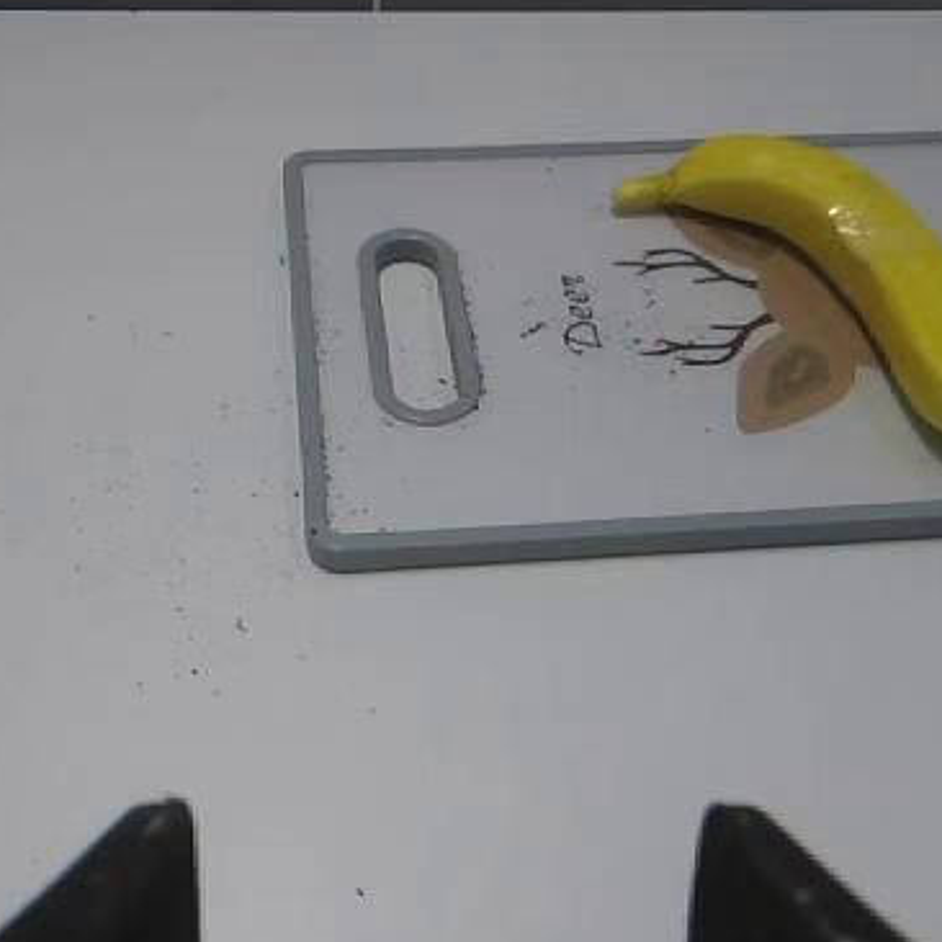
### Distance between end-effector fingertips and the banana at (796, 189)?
Estimated at 433mm.

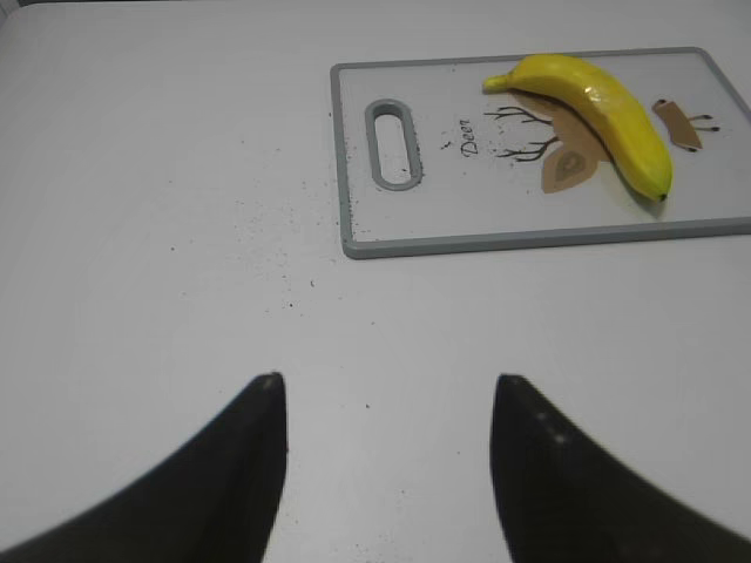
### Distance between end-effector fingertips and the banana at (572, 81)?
Estimated at 430mm.

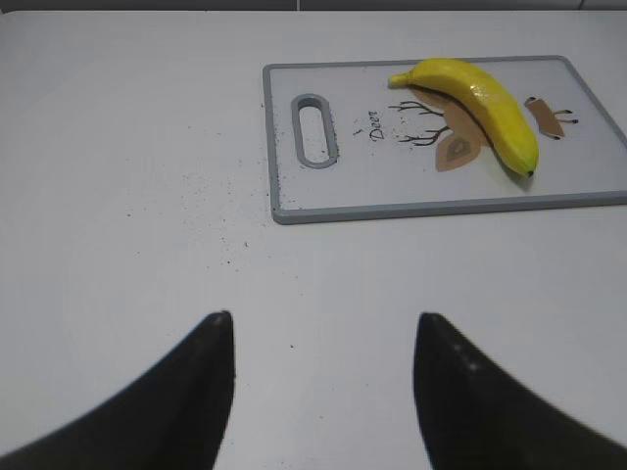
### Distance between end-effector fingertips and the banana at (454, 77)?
Estimated at 435mm.

